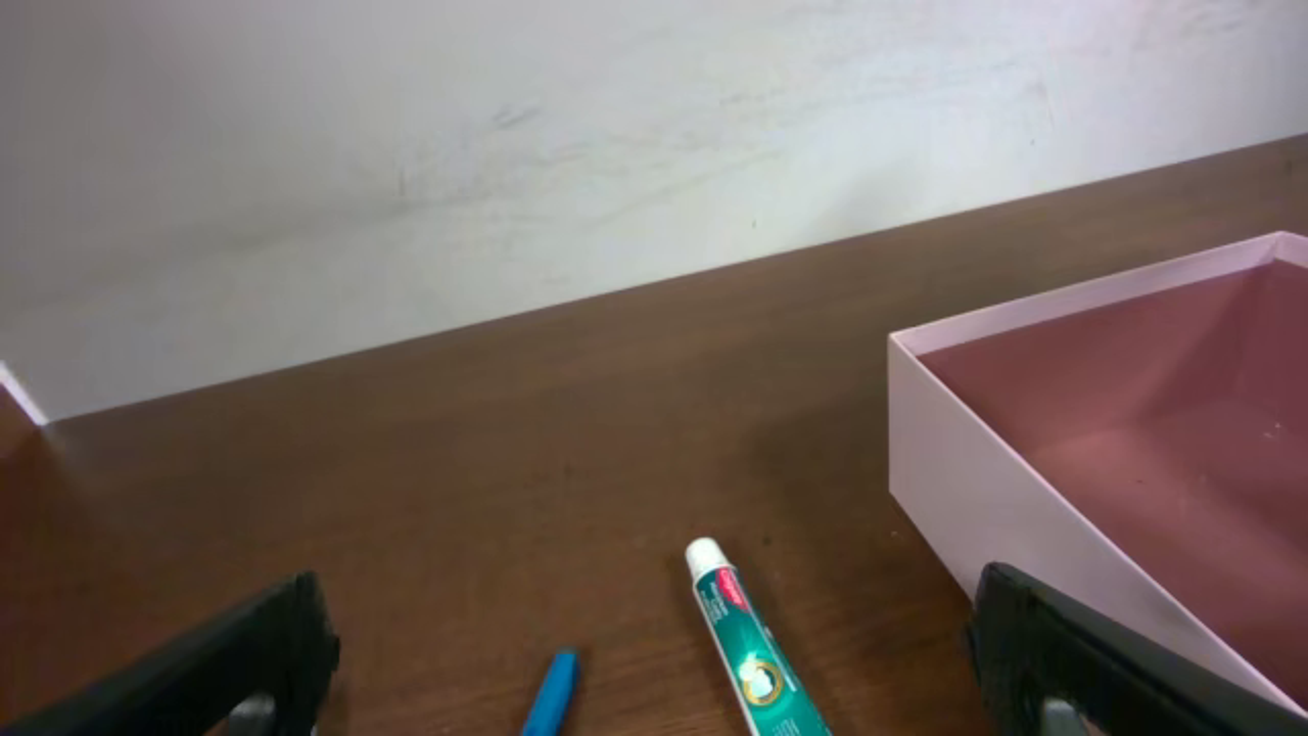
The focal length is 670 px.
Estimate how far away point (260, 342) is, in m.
0.593
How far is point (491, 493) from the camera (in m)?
0.395
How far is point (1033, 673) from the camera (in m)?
0.080
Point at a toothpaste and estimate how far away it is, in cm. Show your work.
Pixel: (779, 698)
Opposite edges: (724, 660), (769, 633)
Size in pixels = √((769 − 724)² + (660 − 633)²) = 52 px
Actual size ≈ 2.0 cm
Depth = focal length × actual size ÷ size in pixels = 670 × 2.0 ÷ 52 = 25.8 cm
